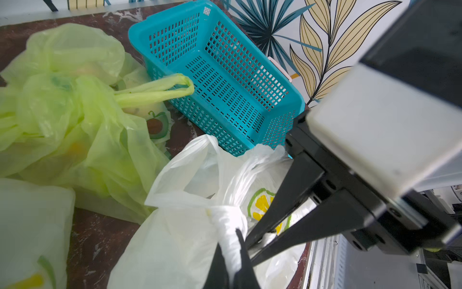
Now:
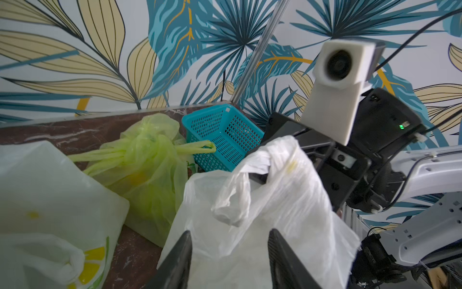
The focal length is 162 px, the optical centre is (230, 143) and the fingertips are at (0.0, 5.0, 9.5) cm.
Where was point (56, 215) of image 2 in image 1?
out of view
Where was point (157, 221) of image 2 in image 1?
[123, 202]
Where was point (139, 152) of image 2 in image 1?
[47, 116]
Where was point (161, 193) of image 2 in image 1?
[115, 173]
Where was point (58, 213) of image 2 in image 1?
out of view
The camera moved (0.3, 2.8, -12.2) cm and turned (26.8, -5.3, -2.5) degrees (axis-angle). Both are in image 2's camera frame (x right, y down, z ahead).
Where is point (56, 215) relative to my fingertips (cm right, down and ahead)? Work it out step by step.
Match in image 1: out of view, so can't triangulate
Depth by eye ≈ 20.2 cm
Right of the camera ≈ -21.7 cm
Down from the camera ≈ 8.4 cm
Offset = (right, down, depth) - fingertips = (-21.7, 8.4, 20.2) - (0.0, 5.0, 9.5) = (-21.7, 3.4, 10.7) cm
Is that point where the fingertips would close? no
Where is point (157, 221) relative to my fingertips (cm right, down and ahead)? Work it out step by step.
Match in image 1: (123, 202)
Lens distortion: small
Corrected for the turn = (123, 202) rotated by (-26.8, 5.3, 2.5) degrees = (107, 299)
Disparity in y = 299 - 221 = 78 px
Pixels from centre = 299 - 143 = 156 px
Depth = (focal length × move down - pixels from centre × move ahead) / disparity = (162 × 2.8 - 156 × (-12.2)) / 78 = (453.6 - (-1903.2)) / 78 = 2356.8 / 78 = 30.2 cm
Right of the camera ≈ -13.6 cm
Down from the camera ≈ 13.6 cm
Offset = (right, down, depth) - fingertips = (-13.6, 13.6, 30.2) - (0.0, 5.0, 9.5) = (-13.6, 8.6, 20.7) cm
Is that point where the fingertips would close? no
